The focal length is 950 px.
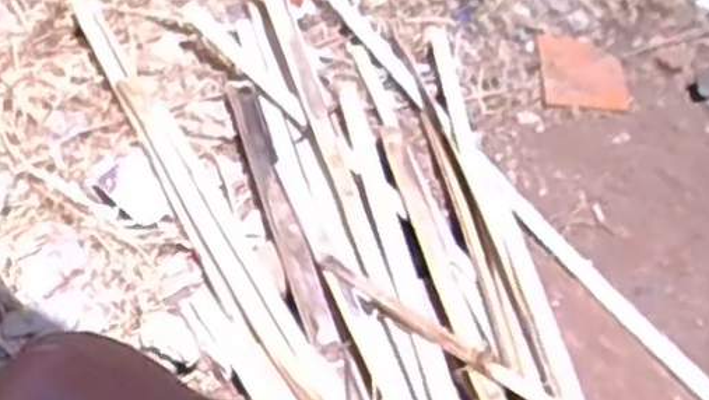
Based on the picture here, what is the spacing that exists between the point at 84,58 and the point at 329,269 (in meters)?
0.465

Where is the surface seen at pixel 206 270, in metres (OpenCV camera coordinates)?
(-0.165, 0.078, 1.047)

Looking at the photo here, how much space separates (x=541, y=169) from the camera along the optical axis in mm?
1266

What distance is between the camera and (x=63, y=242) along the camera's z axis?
3.436ft

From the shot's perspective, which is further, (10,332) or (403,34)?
(403,34)

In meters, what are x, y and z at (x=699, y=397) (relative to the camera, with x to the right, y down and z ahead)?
(0.380, 0.218, 1.047)

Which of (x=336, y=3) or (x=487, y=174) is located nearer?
(x=487, y=174)

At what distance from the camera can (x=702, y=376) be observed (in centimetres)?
104.5

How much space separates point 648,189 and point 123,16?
0.738 m

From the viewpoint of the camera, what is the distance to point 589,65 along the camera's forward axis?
1.423 m

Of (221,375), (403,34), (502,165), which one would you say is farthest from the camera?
(403,34)

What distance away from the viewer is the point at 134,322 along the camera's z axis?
39.60 inches

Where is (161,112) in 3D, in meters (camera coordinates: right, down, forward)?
(-0.236, -0.107, 1.156)

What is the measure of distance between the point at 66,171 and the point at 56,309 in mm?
182

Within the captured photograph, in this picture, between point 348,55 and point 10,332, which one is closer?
point 10,332

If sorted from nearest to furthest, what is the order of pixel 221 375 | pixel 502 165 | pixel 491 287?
1. pixel 221 375
2. pixel 491 287
3. pixel 502 165

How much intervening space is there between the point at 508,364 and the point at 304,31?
603 millimetres

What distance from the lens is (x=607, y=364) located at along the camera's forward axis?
3.525 feet

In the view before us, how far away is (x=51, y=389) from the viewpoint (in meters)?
0.404

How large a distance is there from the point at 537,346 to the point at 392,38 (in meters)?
0.526

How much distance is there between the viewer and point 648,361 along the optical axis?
107.9 cm

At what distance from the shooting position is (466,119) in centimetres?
128.7

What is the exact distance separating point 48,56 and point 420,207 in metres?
0.529
